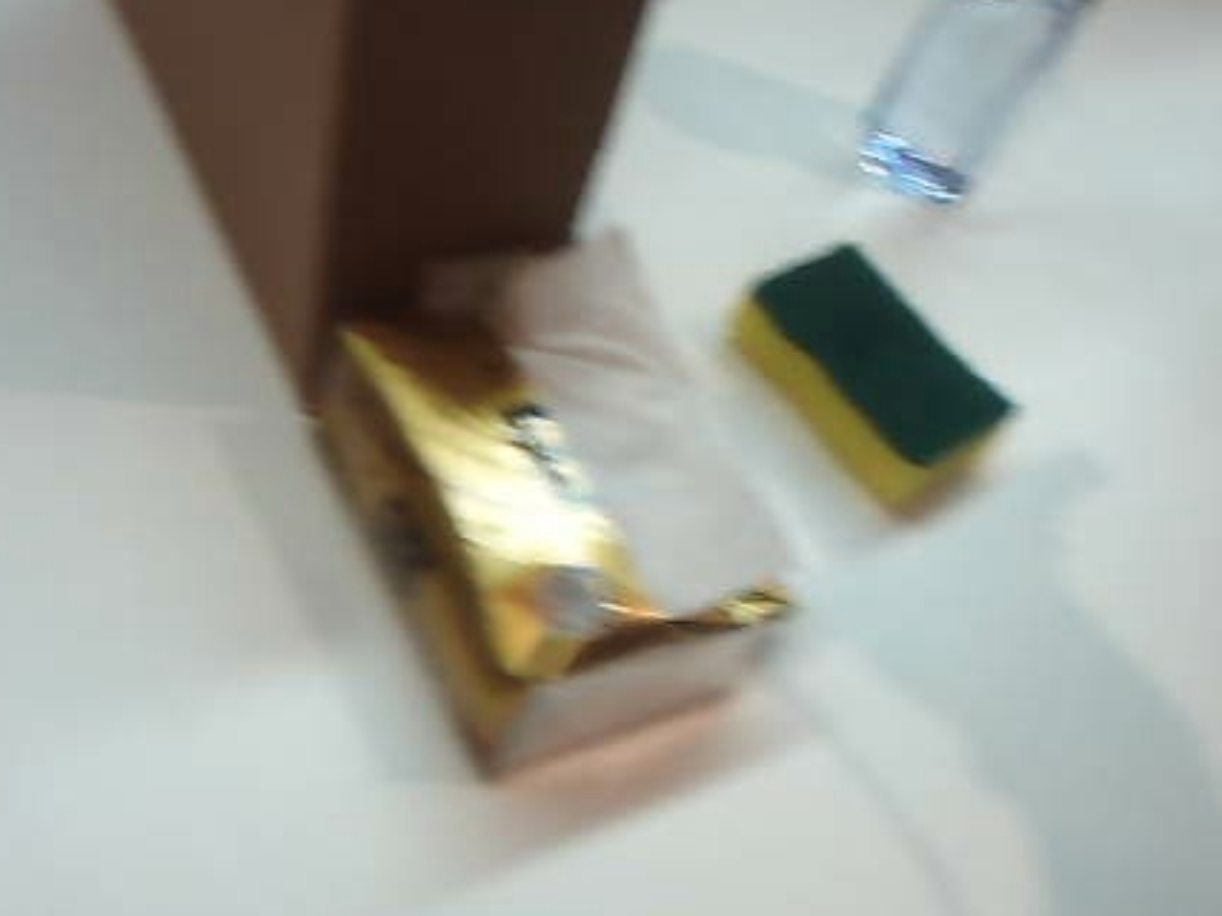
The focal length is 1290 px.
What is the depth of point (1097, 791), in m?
0.472
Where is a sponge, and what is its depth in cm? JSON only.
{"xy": [828, 333], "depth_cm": 51.9}
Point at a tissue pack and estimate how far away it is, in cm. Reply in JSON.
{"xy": [556, 648], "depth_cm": 36.0}
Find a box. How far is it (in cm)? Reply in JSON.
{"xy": [384, 52], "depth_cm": 33.4}
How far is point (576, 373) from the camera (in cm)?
41.0
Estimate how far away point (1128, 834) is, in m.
0.466
